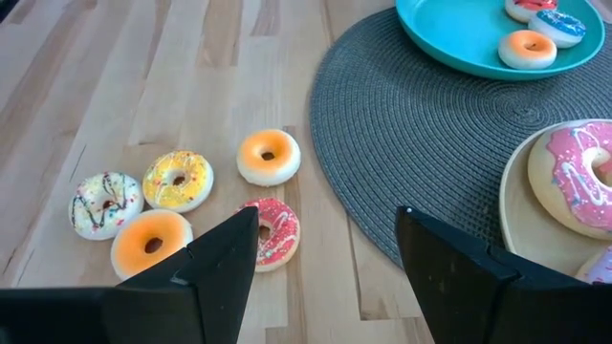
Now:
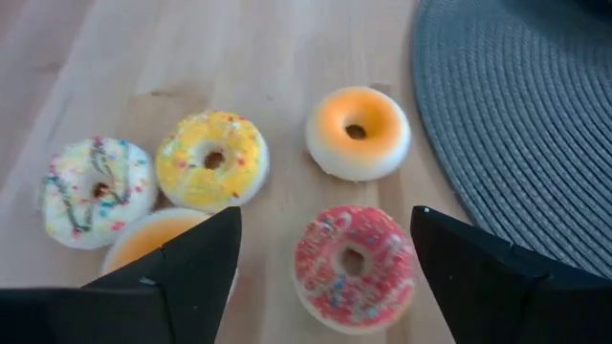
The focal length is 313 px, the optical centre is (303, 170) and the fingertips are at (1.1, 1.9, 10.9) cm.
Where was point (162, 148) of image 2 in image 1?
[146, 175]
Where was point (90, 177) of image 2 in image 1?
[101, 196]
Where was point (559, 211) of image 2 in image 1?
[397, 194]
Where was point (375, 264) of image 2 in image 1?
[273, 230]
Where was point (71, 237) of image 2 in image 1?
[92, 231]
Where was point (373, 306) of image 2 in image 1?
[269, 251]
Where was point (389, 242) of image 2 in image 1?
[280, 216]
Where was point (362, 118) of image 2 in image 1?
[270, 148]
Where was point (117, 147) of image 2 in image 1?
[117, 177]
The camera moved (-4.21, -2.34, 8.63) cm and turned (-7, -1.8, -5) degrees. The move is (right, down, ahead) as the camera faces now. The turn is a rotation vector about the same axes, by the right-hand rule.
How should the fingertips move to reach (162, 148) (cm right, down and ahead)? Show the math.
Match in image 1: (146, 175)
Lens distortion: small
Corrected for the turn = (146, 175) rotated by (7, 1.8, 5) degrees = (159, 124)
Parallax in y = 124 - 148 = -24 px
Pixels from centre = 124 - 170 = -46 px
Depth = (focal length · move down - pixels from centre · move ahead) / parallax = (313 · (-2.34) - (-46) · 8.63) / (-24) = (-732.42 - (-396.98)) / (-24) = -335.44 / (-24) = 14.0 cm
Right of the camera = (x - centre x) · depth / focal length = (162 - 303) · 14.0 / 313 = -6.3 cm
Down from the camera = (y - centre y) · depth / focal length = (148 - 170) · 14.0 / 313 = -1.0 cm
From the fingertips = (right, down, depth) - fingertips = (-6.3, -1.0, 14.0) - (1.1, 1.9, 10.9) = (-7.4, -2.9, 3.1) cm
If I closed now, would that point be between the fingertips? no
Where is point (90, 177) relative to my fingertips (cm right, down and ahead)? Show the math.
Match in image 1: (101, 196)
Lens distortion: small
Corrected for the turn = (101, 196) rotated by (7, 1.8, 5) degrees = (115, 141)
Parallax in y = 141 - 177 = -36 px
Pixels from centre = 141 - 170 = -29 px
Depth = (focal length · move down - pixels from centre · move ahead) / parallax = (313 · (-2.34) - (-29) · 8.63) / (-36) = (-732.42 - (-250.27)) / (-36) = -482.15 / (-36) = 13.4 cm
Right of the camera ≈ -9.3 cm
Down from the camera ≈ 0.3 cm
From the fingertips = (right, down, depth) - fingertips = (-9.3, 0.3, 13.4) - (1.1, 1.9, 10.9) = (-10.4, -1.6, 2.5) cm
If I closed now, would that point be between the fingertips? no
